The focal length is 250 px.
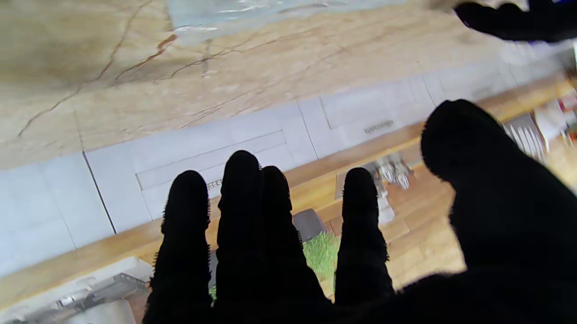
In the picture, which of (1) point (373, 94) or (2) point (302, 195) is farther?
(1) point (373, 94)

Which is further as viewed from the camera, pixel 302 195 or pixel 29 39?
pixel 302 195

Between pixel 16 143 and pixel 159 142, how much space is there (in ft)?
0.522

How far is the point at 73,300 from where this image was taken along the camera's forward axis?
0.334m

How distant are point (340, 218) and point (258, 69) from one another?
30.6 centimetres

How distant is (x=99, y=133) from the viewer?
11.74 inches

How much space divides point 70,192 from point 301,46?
0.370 metres

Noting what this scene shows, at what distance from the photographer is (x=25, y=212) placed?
0.324 metres

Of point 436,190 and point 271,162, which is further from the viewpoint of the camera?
point 436,190

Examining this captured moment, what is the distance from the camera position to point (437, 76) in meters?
0.630

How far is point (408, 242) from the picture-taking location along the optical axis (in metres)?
0.481

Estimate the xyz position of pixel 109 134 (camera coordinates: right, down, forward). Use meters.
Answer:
(-0.226, -0.034, 0.309)

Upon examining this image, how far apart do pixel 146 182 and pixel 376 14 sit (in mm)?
379

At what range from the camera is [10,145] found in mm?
248

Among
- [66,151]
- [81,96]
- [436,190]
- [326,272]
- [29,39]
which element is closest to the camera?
[29,39]

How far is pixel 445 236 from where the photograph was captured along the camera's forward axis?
0.510m

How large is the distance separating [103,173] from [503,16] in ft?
1.666

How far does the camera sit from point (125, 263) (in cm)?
36.3

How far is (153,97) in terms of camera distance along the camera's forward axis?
0.826 ft

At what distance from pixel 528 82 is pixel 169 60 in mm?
1050

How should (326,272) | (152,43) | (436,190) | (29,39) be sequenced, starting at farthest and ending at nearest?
(436,190) → (326,272) → (152,43) → (29,39)

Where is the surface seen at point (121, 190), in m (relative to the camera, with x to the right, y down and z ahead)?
(-0.249, 0.044, 0.367)

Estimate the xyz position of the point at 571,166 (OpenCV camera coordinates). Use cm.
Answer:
(81.5, 1.4, 69.0)
